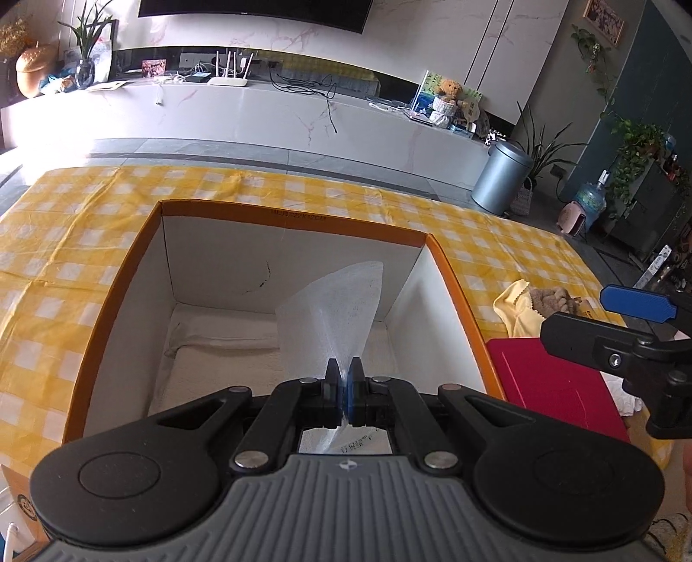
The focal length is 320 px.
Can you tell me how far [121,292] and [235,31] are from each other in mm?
1708

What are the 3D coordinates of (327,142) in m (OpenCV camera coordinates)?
(-0.098, -0.723, 1.478)

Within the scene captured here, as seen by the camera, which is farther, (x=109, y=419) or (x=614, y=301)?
(x=614, y=301)

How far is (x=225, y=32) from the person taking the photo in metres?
1.16

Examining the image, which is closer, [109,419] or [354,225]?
[109,419]

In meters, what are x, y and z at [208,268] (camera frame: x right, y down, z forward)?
(-0.108, -0.016, 0.236)

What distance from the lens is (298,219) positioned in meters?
0.22

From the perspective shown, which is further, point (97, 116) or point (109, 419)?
point (97, 116)

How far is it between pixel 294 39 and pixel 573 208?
203.1 cm

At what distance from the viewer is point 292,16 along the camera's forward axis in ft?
3.58

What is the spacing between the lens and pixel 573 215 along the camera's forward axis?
1793 millimetres

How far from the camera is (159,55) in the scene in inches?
45.62

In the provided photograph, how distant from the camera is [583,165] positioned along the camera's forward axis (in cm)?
191.5

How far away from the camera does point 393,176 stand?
1563mm

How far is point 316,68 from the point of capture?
140.8cm

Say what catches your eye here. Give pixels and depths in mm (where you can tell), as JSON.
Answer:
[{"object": "open orange-rimmed cardboard box", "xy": [130, 268], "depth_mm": 151}, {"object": "white towel", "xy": [216, 346], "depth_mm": 241}, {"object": "white translucent foam sheet", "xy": [335, 316]}]

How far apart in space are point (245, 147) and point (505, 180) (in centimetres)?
133.3

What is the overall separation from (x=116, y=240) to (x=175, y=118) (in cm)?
134.9
